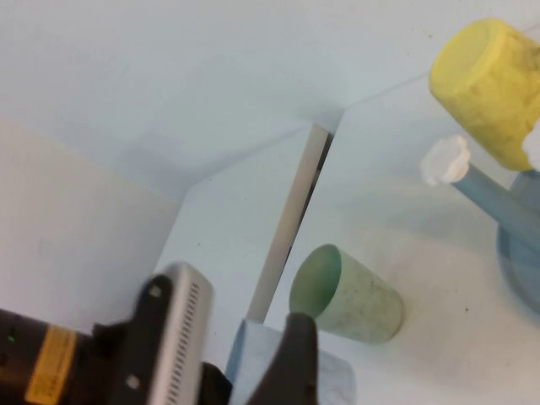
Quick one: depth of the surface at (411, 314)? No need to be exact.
Estimated at 42 cm.

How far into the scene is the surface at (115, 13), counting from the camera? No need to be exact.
About 62 cm from the camera.

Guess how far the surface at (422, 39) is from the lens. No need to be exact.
I'd say 52 cm.

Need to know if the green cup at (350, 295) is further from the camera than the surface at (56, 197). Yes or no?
No.

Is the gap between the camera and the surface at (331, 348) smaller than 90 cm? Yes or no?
Yes.

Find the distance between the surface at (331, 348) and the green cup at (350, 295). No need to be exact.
Approximately 13 cm.

